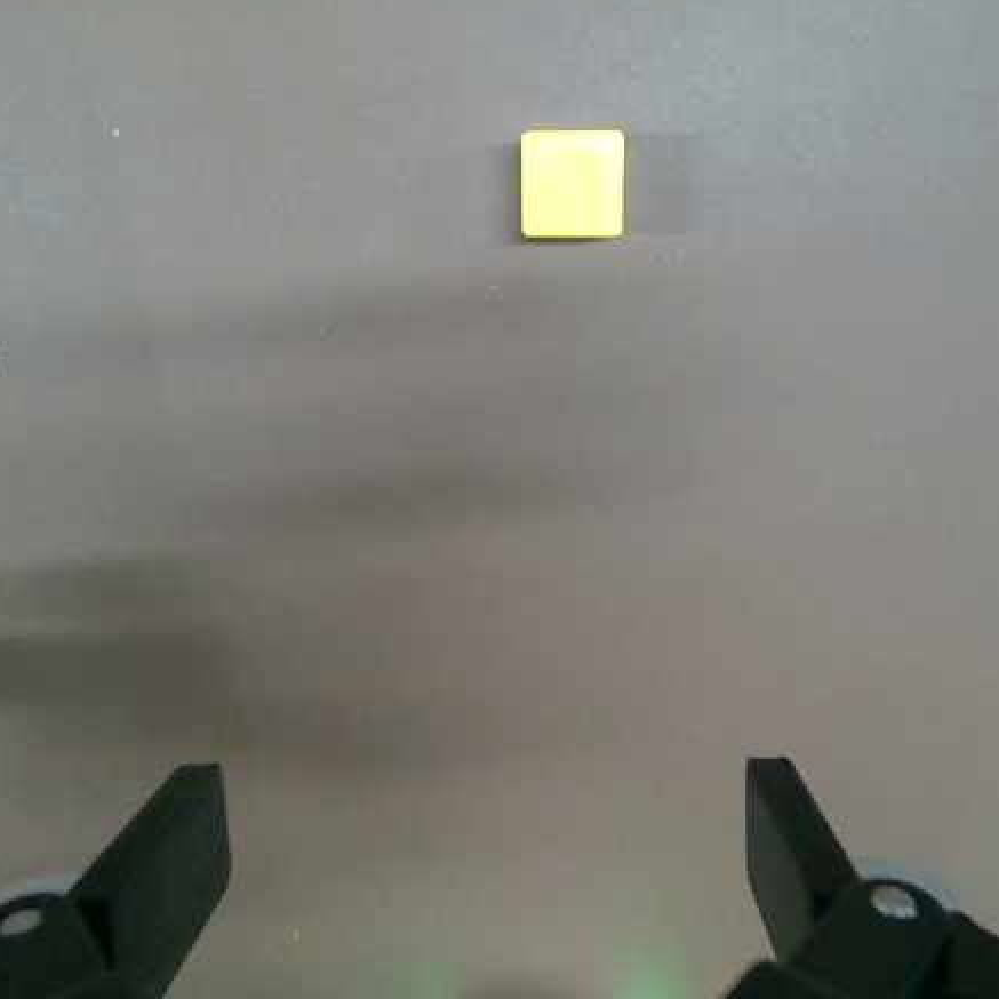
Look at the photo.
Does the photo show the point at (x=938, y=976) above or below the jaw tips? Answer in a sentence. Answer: The point at (x=938, y=976) appears below the jaw tips in the photo.
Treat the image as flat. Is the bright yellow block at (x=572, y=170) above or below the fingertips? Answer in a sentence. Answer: In the image, the bright yellow block at (x=572, y=170) is above the fingertips.
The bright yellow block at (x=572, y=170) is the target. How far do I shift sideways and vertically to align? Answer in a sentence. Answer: Move the gripper 2.7 centimetres to the right and 16.7 centimetres up.
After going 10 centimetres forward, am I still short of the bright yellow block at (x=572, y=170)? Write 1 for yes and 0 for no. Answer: 1
